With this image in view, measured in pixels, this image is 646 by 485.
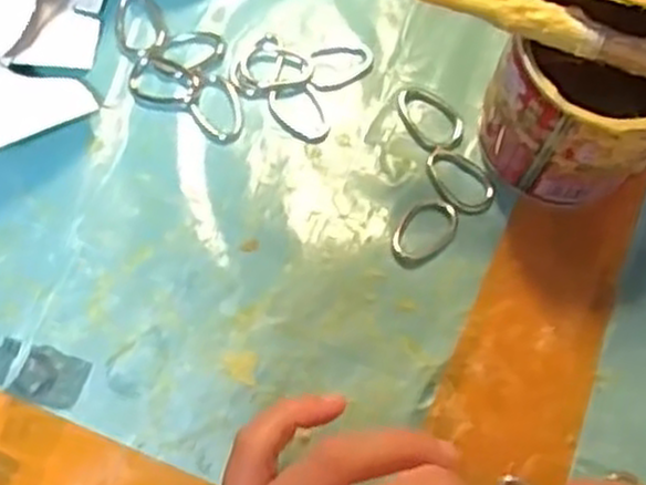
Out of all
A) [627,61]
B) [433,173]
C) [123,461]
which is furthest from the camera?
[433,173]

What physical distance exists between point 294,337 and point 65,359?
0.274 feet

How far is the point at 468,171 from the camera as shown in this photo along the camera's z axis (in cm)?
33.4

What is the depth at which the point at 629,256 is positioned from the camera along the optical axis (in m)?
0.327

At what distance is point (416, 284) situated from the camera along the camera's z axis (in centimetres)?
32.1

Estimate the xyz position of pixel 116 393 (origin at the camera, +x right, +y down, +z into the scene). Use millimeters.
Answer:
(-74, 54, 309)

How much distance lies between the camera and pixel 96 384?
310mm

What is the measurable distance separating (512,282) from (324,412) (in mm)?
92

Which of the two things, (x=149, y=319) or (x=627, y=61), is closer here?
(x=627, y=61)

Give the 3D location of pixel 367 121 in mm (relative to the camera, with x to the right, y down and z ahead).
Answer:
(18, -48, 342)

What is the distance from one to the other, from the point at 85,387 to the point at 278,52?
151 millimetres

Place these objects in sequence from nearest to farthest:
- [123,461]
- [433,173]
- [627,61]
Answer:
[627,61] < [123,461] < [433,173]

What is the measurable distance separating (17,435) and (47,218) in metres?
0.080

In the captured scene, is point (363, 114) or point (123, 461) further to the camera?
point (363, 114)

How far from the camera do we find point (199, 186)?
0.332 meters

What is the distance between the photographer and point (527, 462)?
30.5 cm

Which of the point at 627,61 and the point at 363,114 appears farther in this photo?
the point at 363,114

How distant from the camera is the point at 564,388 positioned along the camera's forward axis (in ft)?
1.027

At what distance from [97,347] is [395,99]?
149 mm

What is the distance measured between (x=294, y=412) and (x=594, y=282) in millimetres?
127

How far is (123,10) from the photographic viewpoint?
351 millimetres

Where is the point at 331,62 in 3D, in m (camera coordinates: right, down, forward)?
(0.003, -0.073, 0.349)

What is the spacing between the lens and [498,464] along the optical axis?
0.996 feet
